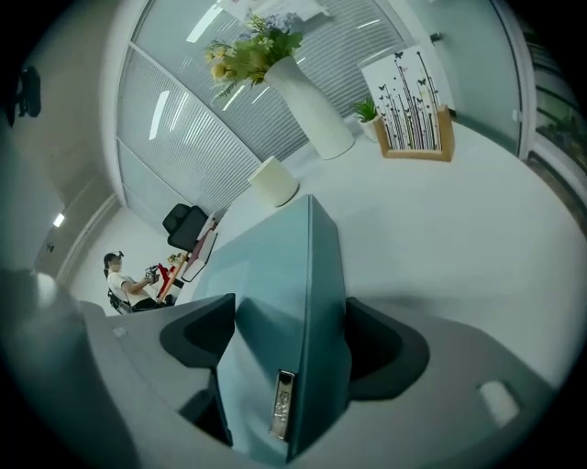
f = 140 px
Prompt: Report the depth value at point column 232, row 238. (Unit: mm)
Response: 414 mm

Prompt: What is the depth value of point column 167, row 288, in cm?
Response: 110.3 cm

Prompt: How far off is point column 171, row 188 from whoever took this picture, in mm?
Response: 1245 mm

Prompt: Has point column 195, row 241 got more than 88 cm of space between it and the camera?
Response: yes

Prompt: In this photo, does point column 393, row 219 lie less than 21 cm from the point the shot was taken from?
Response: yes

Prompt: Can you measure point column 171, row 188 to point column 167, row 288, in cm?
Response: 109.6 cm

